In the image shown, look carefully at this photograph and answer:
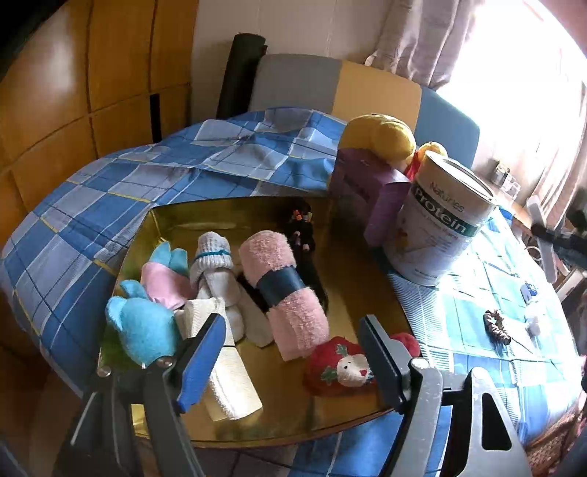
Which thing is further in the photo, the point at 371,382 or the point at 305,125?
the point at 305,125

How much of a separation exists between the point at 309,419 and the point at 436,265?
24.8cm

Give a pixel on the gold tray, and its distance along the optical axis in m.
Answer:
(330, 415), 0.164 m

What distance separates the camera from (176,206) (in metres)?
0.28

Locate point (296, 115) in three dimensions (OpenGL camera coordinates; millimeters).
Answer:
(17, 471, -649)

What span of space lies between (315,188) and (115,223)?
0.38 metres

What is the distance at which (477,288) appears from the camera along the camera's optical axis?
12.15 inches

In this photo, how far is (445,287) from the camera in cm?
29.8

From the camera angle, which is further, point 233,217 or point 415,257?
point 233,217

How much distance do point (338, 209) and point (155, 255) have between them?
251mm

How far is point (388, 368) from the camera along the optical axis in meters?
0.07

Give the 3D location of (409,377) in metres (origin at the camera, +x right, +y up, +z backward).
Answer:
(0.043, -0.044, -0.065)

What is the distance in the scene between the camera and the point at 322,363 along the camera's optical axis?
6.48 inches

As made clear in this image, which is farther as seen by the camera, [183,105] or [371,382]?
[183,105]

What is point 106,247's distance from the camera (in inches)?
10.33

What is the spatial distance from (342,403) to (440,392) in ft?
0.50

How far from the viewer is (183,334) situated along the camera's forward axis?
0.16 meters

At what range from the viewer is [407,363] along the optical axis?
0.07 meters
